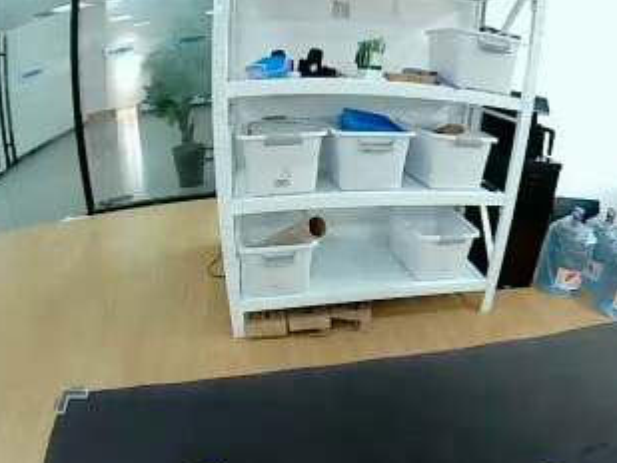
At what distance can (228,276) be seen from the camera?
1.568m

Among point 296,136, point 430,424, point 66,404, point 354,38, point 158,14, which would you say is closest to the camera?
point 430,424

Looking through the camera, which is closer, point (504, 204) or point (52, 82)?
point (504, 204)

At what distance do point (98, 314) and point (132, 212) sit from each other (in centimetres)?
132.5

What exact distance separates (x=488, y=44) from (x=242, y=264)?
1212 millimetres

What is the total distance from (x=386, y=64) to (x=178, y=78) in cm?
164.2

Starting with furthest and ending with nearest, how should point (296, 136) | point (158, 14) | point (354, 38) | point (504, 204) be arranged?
point (158, 14)
point (354, 38)
point (504, 204)
point (296, 136)

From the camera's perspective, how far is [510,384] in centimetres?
40.0

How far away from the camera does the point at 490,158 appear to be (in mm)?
1791

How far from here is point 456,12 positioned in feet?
5.566

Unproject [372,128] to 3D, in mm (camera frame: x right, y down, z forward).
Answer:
(225, -390, 1535)

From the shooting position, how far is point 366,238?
2067 mm

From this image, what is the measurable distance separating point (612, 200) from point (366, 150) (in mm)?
1876

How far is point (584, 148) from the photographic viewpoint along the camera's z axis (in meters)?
2.052

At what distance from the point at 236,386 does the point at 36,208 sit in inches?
130.81

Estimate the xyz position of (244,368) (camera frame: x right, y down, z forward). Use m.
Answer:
(-0.247, 0.497, 1.496)

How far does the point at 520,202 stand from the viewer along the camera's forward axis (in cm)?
177.6

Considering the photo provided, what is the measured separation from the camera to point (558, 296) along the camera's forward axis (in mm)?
1925

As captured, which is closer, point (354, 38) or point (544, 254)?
point (354, 38)

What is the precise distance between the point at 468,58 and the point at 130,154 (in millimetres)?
2467

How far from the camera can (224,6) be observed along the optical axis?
1184 millimetres

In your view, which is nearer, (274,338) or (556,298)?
(274,338)

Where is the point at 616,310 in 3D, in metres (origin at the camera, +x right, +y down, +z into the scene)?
(1.559, 0.333, 1.706)
